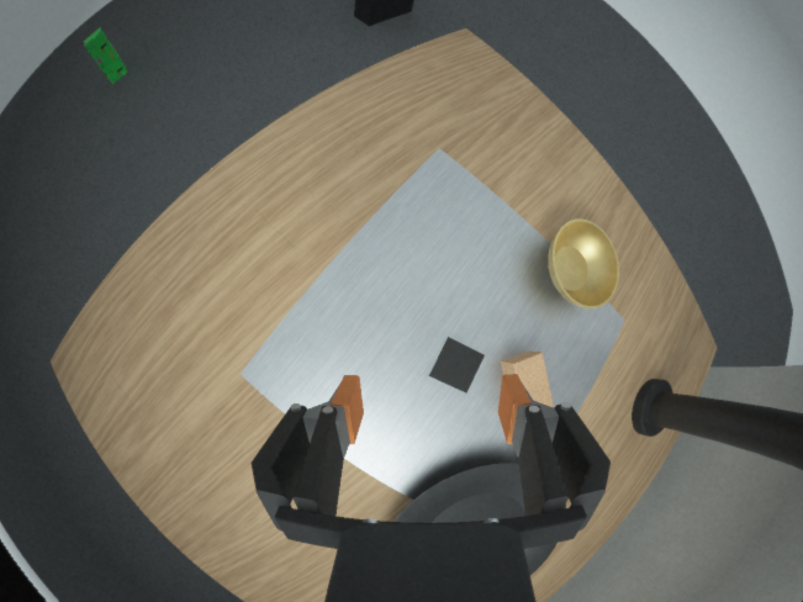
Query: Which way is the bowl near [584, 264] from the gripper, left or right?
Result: Right, judging by the image.
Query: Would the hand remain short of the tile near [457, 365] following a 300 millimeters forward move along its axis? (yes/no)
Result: No.
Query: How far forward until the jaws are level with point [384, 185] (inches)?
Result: 8.4 inches or so.
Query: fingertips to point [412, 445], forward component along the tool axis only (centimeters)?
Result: Something like 11.0 centimeters.
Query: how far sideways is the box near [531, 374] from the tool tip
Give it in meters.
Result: 0.105 meters to the right or so.
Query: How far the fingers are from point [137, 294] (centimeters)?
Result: 35.2 centimeters.
